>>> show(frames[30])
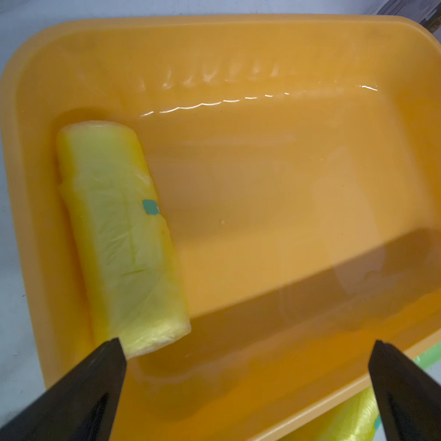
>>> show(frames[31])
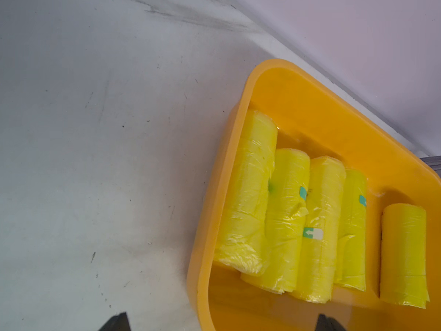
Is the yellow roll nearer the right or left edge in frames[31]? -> Right
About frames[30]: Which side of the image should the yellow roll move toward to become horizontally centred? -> Right
